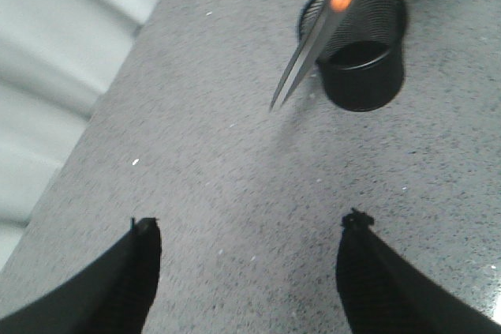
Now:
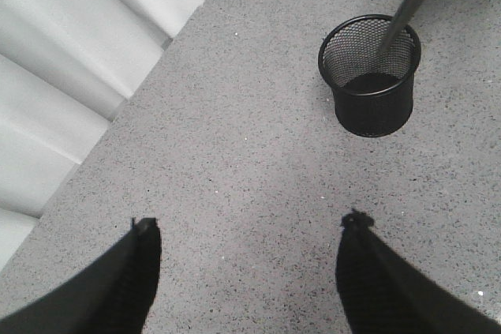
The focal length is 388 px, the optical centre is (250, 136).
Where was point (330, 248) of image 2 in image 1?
[332, 232]
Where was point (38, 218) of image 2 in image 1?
[25, 226]
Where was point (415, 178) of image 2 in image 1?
[414, 151]
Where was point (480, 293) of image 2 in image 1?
[493, 267]
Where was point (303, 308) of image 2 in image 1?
[309, 297]
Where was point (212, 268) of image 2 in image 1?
[211, 265]
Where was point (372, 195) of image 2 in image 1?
[370, 173]
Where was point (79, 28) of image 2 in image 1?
[37, 24]
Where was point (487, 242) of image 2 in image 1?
[496, 212]
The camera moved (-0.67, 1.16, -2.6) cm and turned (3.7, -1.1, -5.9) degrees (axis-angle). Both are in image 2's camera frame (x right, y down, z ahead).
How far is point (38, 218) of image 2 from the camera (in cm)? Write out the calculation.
Same point in image 1: (25, 226)
Lens distortion: small
With the camera's turn undone = (25, 226) rotated by (-3.7, 1.1, 5.9) degrees = (22, 228)
Disparity in x = 22 − 38 = -16 px
Pixels from centre = 22 − 250 = -228 px
Depth = (focal length × move right − pixels from centre × move ahead) / disparity = (388 × (-0.67) − (-228) × (-2.6)) / (-16) = (-259.96 − 592.8) / (-16) = -852.76 / (-16) = 53.3 cm
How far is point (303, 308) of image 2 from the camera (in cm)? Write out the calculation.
Same point in image 1: (309, 297)
Lens distortion: small
With the camera's turn undone = (309, 297) rotated by (-3.7, 1.1, 5.9) degrees = (300, 334)
Disparity in y = 334 − 308 = 26 px
Pixels from centre = 334 − 136 = 198 px
Depth = (focal length × move down − pixels from centre × move ahead) / disparity = (388 × 1.16 − 198 × (-2.6)) / 26 = (450.08 − (-514.8)) / 26 = 964.88 / 26 = 37.1 cm
